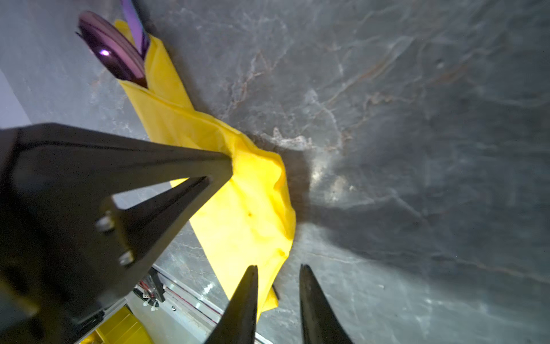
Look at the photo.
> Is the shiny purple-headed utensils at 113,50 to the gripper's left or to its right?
The answer is left.
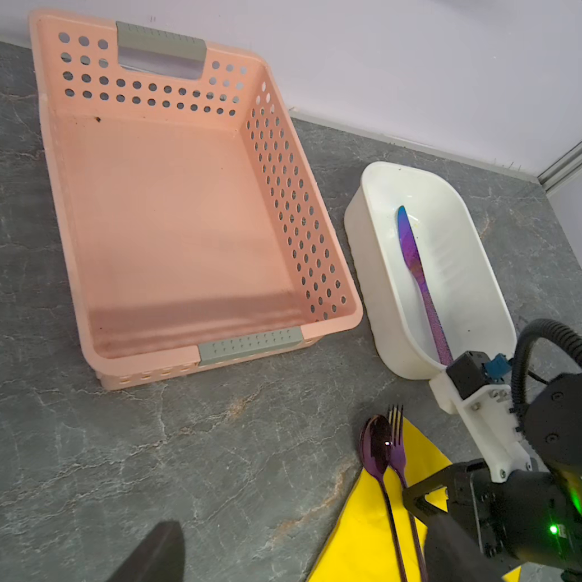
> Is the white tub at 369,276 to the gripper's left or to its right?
The answer is right.
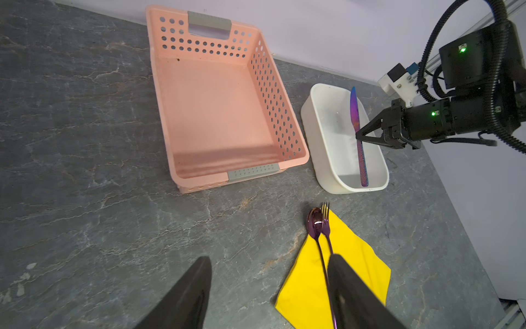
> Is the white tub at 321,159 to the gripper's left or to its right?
The answer is right.
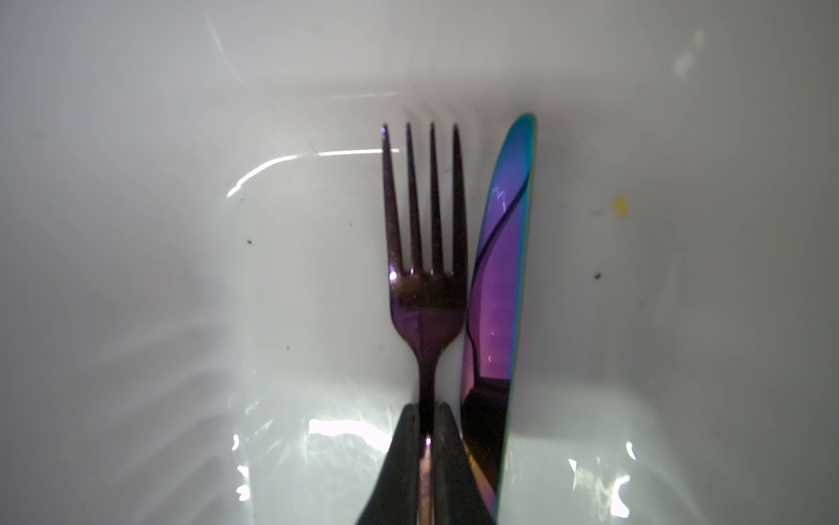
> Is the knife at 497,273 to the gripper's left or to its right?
The answer is right.
